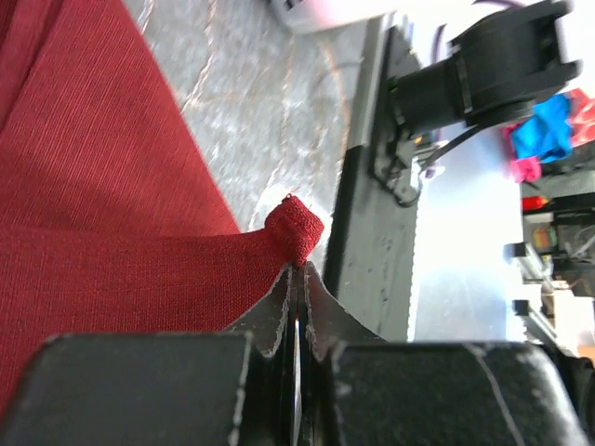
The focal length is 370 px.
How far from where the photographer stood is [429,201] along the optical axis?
1.435ft

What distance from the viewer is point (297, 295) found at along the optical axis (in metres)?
0.106

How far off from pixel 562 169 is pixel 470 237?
3115 millimetres

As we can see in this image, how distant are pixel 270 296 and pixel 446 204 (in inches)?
16.93

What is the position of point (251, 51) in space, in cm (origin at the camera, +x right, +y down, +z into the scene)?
(-3.5, -11.9, 24.9)

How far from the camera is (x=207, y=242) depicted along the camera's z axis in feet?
0.530

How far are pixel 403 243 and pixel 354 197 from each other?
3.42 inches

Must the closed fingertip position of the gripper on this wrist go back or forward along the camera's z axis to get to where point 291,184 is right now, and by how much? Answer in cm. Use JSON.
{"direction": "forward", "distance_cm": 11.4}

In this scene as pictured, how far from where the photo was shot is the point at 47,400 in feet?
0.100

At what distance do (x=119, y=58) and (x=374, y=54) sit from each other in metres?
0.286

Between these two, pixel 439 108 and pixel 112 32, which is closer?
pixel 112 32

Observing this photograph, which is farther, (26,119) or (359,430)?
(26,119)

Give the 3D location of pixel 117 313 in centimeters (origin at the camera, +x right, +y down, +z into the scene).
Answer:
(-7.3, 3.5, 14.3)

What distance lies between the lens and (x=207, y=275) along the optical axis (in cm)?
15.8

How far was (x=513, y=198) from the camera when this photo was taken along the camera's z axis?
0.772 meters

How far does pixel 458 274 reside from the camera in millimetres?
482

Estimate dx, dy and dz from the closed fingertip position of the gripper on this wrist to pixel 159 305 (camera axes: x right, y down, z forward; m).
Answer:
(-0.058, 0.015, 0.001)

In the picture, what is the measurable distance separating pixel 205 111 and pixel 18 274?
0.129 m

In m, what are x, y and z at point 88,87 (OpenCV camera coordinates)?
(-0.092, -0.059, 0.154)

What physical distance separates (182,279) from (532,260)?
765mm

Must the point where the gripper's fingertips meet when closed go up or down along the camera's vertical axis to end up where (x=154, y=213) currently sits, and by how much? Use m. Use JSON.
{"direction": "up", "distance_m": 0.024}

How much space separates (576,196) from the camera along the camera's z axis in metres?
2.882

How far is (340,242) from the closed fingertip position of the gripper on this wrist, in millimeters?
156

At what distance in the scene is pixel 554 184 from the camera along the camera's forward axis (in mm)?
2990

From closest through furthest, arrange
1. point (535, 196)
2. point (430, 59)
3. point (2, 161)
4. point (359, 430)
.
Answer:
point (359, 430)
point (2, 161)
point (430, 59)
point (535, 196)

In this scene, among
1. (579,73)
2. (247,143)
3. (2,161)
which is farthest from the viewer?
(579,73)
